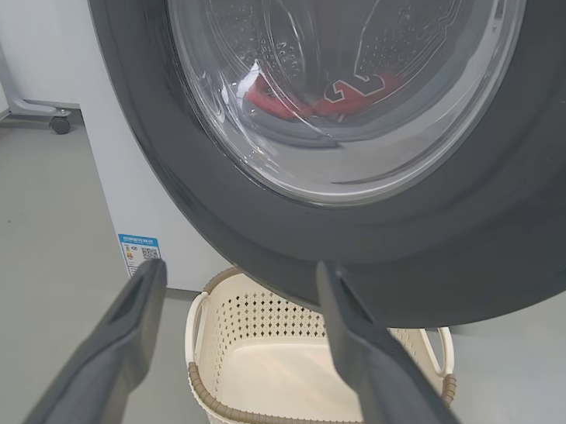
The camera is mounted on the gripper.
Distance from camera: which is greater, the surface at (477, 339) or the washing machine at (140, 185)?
That would be the surface at (477, 339).

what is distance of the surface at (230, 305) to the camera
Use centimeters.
Looks like 53.7 centimeters.

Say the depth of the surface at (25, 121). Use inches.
That's 48.0 inches.

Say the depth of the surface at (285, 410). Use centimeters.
I'd estimate 49.9 centimeters.

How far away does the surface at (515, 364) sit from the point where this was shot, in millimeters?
The camera is 594 millimeters from the surface at (515, 364).

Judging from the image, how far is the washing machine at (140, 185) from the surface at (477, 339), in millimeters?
Just about 582 millimeters.

